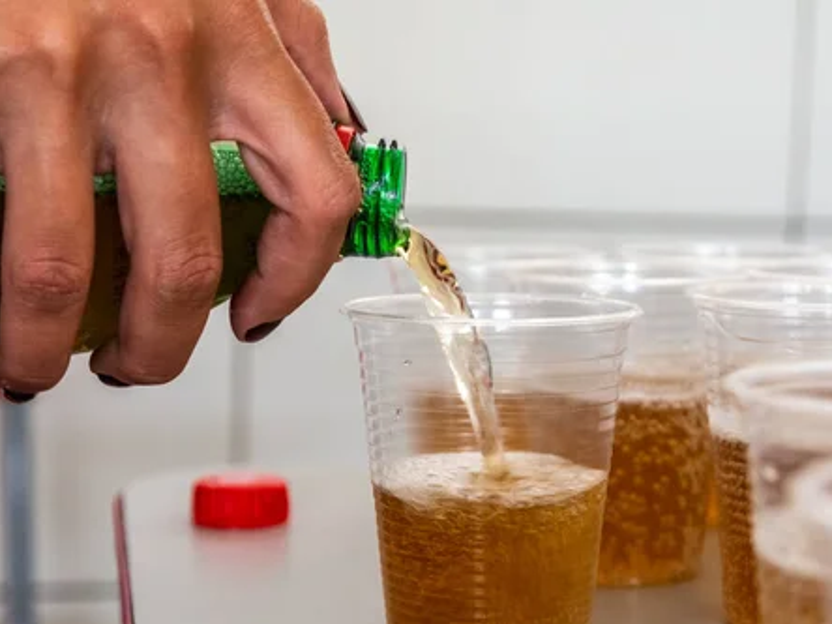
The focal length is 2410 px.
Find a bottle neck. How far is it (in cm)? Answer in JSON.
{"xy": [377, 197], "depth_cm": 60.7}
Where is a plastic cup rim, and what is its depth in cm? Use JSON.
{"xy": [424, 319], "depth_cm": 56.2}
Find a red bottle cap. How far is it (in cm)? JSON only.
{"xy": [240, 501], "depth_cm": 72.4}
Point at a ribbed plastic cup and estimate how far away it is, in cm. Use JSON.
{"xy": [478, 520], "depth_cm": 56.5}
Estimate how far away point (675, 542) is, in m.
0.662
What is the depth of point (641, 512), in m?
0.659
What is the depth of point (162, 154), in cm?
53.4
